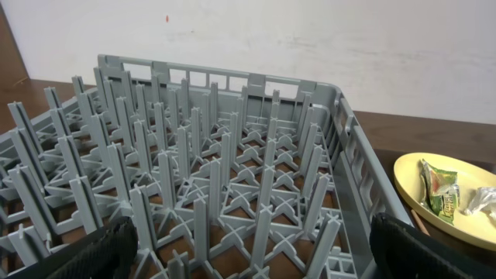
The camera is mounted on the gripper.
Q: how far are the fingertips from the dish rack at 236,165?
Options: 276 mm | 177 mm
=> 276 mm
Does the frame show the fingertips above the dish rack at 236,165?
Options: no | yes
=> no
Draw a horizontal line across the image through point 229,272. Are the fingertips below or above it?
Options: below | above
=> above
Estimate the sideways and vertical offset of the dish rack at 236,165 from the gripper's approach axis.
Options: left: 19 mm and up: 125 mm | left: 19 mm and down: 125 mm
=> left: 19 mm and down: 125 mm
